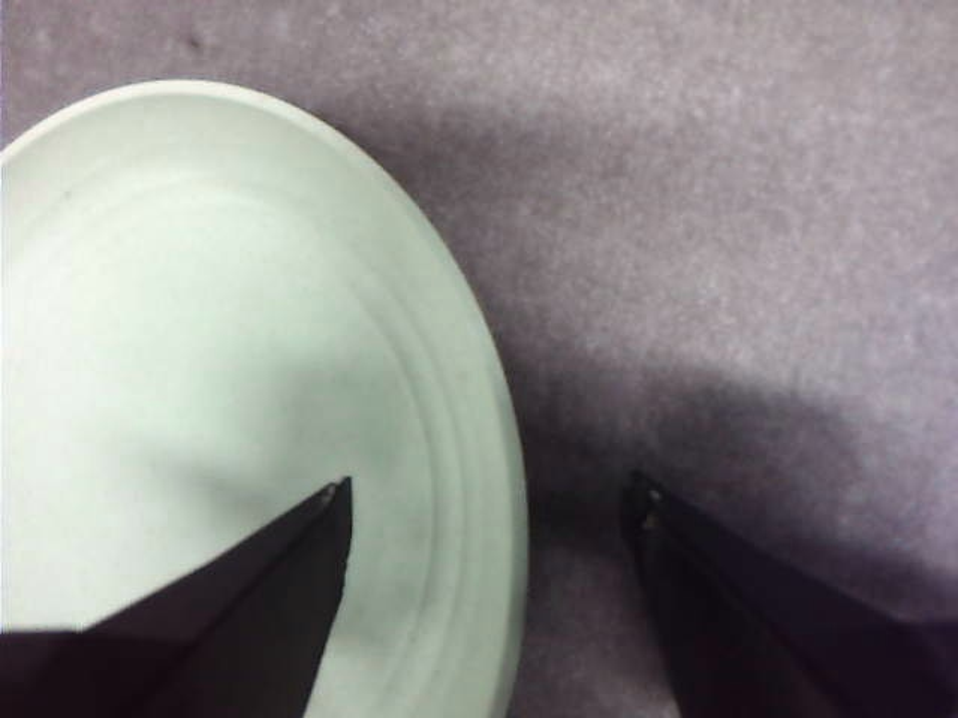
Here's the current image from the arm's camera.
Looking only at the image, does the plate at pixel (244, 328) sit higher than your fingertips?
Yes
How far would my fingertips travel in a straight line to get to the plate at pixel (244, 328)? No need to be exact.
About 0.08 m
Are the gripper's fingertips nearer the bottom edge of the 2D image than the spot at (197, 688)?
No
